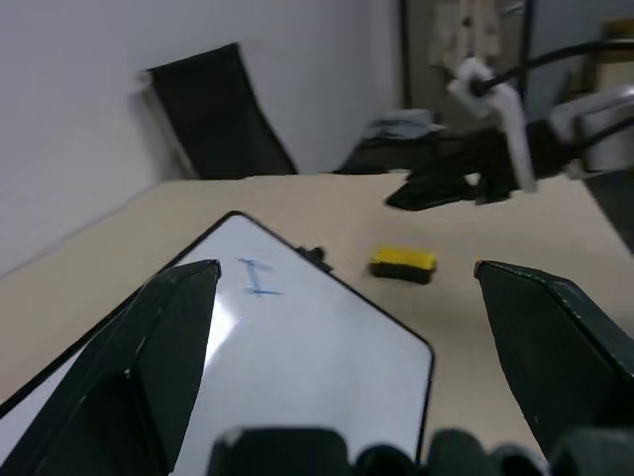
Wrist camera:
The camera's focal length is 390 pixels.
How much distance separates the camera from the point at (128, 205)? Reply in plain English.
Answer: From where the picture was taken, the point at (128, 205) is about 31 in away.
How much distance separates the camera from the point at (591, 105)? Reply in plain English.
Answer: From where the picture was taken, the point at (591, 105) is about 10 in away.
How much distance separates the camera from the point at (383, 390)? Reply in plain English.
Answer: From where the picture was taken, the point at (383, 390) is about 11 in away.
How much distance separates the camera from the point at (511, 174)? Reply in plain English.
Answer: From where the picture was taken, the point at (511, 174) is about 11 in away.
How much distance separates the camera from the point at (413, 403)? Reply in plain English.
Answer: From where the picture was taken, the point at (413, 403) is about 11 in away.
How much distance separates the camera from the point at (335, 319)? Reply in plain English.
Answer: From where the picture was taken, the point at (335, 319) is about 12 in away.
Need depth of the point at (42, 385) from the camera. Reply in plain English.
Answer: The scene depth at the point at (42, 385) is 7 in.
